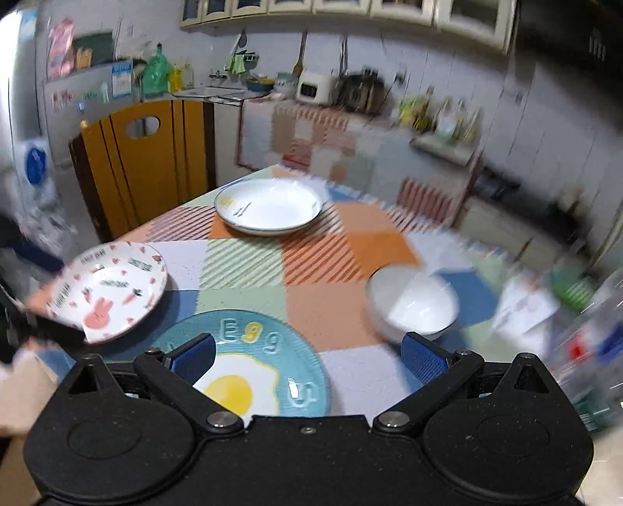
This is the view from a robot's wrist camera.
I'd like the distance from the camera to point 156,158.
65.6 centimetres
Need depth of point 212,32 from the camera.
178.7 centimetres
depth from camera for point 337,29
135.5 centimetres
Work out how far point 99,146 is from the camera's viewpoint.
51.9 centimetres
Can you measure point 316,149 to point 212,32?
169.4 centimetres
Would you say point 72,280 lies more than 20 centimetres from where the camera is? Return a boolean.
true
